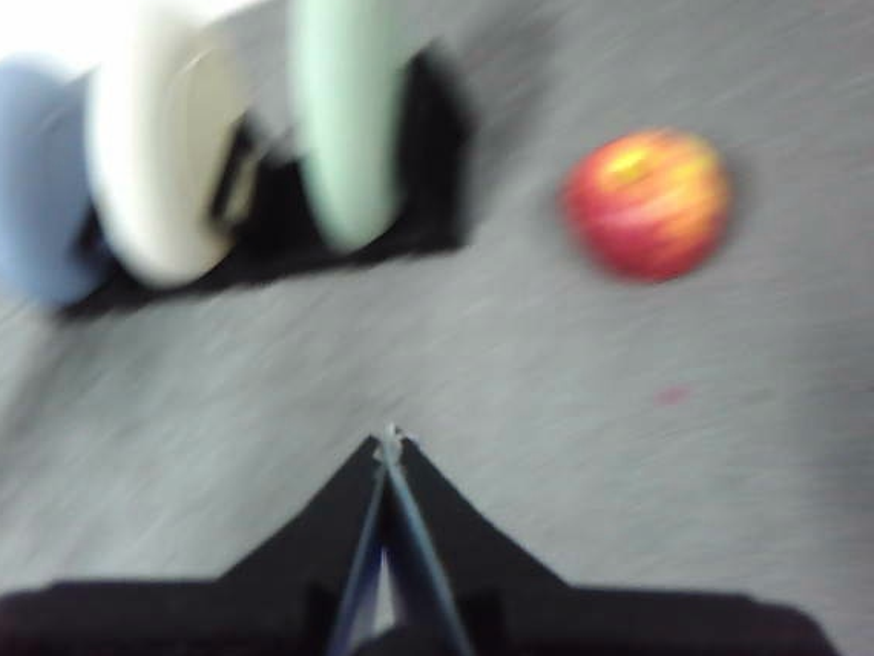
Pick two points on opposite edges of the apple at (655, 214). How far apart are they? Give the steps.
True size ~ 7.9 cm
Edge pixels: (617, 138), (685, 274)
Apparent size = sqrt((685 - 617)**2 + (274 - 138)**2) = 152 px
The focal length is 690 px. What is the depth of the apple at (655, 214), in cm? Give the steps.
Depth = focal length * true size / apparent size = 690 * 7.9 / 152 = 35.9 cm
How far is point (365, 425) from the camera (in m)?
0.42
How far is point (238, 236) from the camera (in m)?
0.51
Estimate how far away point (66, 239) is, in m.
0.54
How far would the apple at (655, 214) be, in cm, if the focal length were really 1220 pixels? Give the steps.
Depth = focal length * true size / apparent size = 1220 * 7.9 / 152 = 63.4 cm
